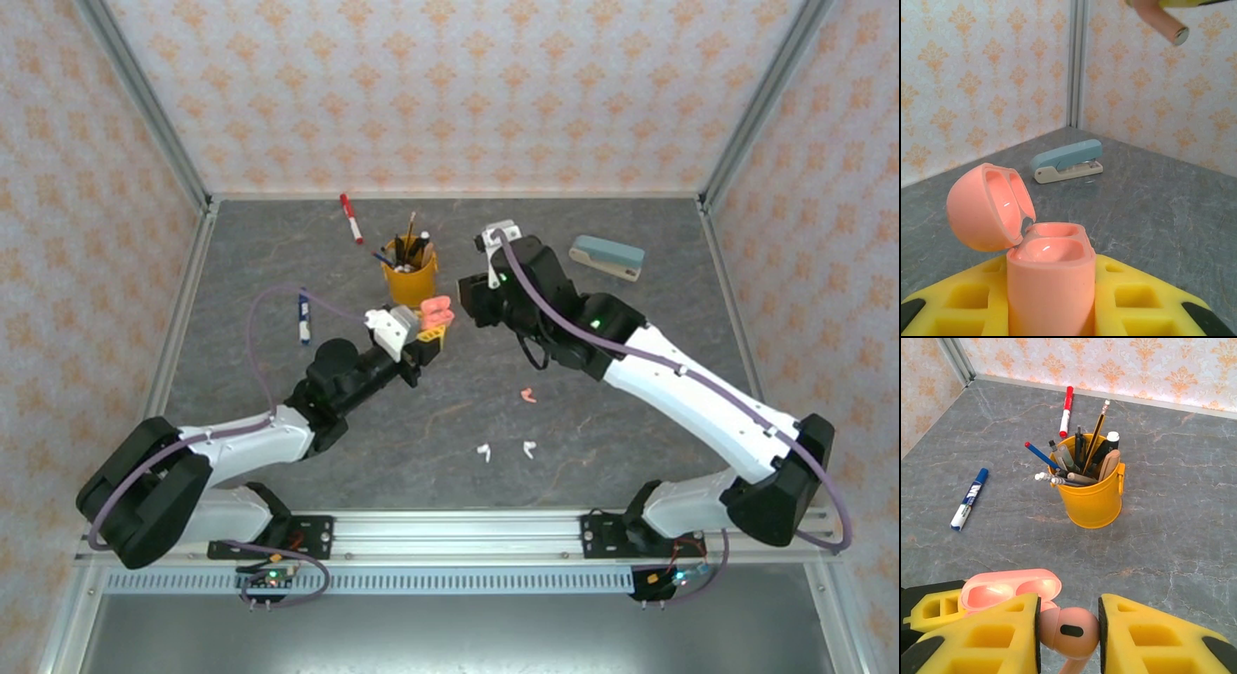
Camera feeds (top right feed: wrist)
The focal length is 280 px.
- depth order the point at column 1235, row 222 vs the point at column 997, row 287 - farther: The point at column 1235, row 222.
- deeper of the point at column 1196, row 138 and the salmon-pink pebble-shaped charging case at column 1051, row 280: The point at column 1196, row 138.
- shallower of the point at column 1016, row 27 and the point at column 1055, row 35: The point at column 1016, row 27.
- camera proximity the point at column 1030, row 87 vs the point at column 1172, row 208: The point at column 1172, row 208.
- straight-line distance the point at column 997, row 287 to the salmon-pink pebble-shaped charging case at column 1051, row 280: 2.0 centimeters.
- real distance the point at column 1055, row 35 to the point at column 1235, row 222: 60.5 centimeters.
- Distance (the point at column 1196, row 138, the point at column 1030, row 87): 43.5 centimeters.
